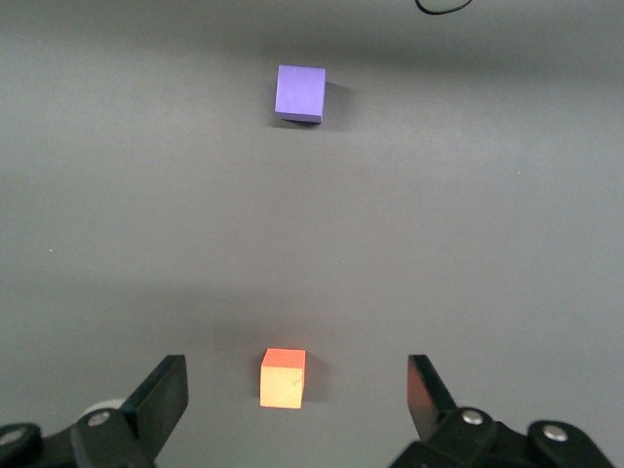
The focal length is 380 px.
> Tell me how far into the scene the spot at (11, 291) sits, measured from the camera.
604 mm.
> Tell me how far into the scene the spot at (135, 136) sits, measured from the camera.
567 mm.
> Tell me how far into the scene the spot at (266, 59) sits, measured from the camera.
548 mm.
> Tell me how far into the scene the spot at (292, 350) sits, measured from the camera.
596 mm.
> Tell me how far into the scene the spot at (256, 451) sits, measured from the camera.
621 mm.
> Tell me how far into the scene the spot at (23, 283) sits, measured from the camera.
602 mm.
